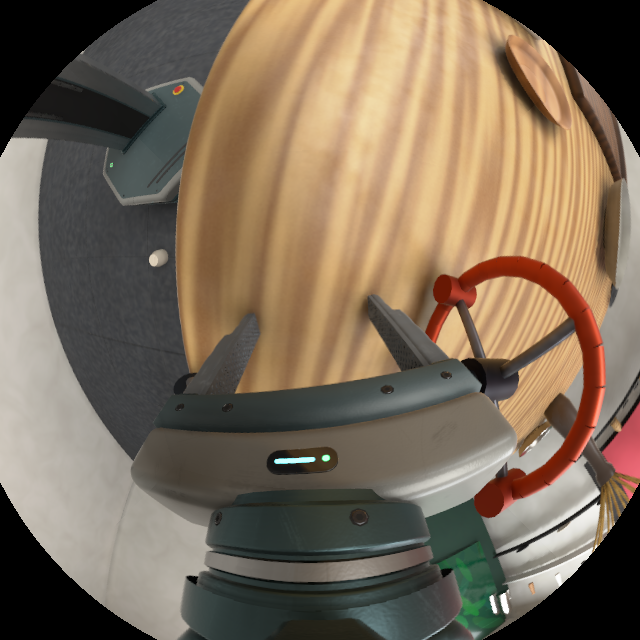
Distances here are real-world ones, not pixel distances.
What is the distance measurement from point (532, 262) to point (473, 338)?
0.260 ft

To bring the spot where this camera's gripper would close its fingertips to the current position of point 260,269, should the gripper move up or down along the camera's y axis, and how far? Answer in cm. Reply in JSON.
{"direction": "up", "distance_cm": 4.1}

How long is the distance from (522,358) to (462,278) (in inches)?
3.54

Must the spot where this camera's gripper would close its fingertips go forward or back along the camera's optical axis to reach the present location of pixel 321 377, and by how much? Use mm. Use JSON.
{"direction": "forward", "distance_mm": 41}

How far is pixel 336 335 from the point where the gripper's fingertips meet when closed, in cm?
3.6

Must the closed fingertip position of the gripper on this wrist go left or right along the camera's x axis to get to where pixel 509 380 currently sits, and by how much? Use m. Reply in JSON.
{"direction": "right", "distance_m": 0.148}

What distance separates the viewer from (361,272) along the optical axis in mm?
196

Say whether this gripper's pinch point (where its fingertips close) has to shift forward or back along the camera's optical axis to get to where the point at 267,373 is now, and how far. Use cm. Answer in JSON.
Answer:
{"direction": "forward", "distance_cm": 3.2}

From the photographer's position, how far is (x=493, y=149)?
135 mm

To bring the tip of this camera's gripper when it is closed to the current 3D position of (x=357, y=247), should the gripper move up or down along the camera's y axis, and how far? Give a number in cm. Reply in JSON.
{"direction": "up", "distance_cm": 6.1}

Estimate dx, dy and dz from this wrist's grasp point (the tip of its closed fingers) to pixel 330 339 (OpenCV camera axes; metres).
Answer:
(0.019, 0.025, 0.018)

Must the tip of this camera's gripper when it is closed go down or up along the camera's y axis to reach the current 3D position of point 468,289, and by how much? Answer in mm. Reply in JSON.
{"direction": "up", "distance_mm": 23}

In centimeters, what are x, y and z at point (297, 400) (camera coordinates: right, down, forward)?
(-0.8, 2.8, 7.2)

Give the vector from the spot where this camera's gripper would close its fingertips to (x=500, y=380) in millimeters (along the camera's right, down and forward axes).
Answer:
(134, 47, -98)

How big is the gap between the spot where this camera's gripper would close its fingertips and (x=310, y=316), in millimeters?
5

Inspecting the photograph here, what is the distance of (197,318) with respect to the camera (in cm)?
20.1

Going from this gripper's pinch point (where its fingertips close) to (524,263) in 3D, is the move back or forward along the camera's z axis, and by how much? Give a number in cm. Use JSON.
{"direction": "back", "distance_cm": 11.3}

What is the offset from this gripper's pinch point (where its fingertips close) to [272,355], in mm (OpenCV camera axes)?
(-44, 43, 21)

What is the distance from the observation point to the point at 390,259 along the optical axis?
0.193m

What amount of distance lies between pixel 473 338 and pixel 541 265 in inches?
3.26
